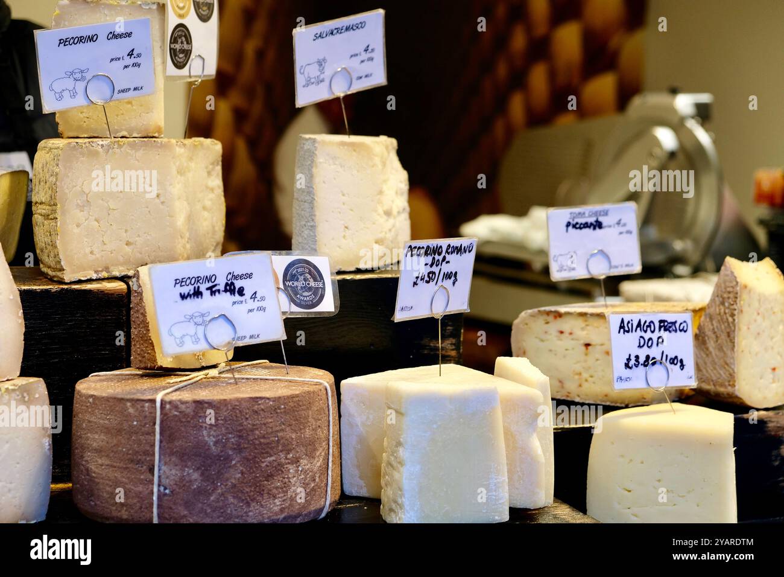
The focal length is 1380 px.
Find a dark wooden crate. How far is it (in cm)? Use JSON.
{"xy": [70, 341], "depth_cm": 119.4}
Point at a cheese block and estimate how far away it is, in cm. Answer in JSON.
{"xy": [208, 446], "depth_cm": 104.9}
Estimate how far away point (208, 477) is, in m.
1.051
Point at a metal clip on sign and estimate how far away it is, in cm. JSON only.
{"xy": [439, 316], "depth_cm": 121.8}
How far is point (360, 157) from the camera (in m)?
1.358
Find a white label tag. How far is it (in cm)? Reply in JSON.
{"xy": [214, 300], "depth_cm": 109.8}
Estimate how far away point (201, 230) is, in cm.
132.5
